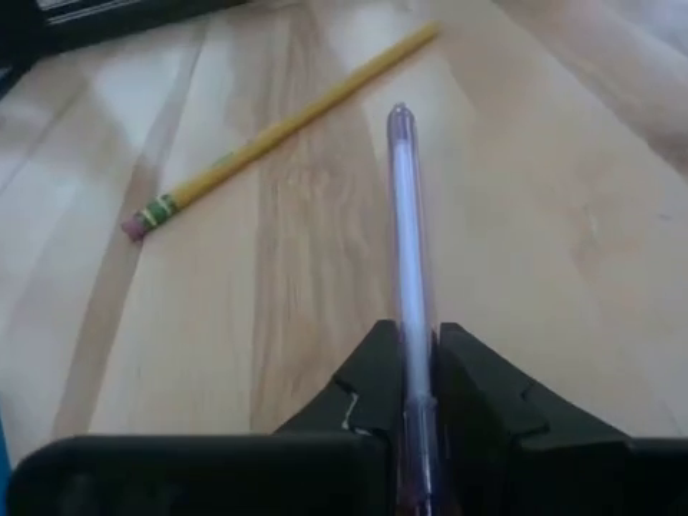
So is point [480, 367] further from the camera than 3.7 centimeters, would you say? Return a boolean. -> true
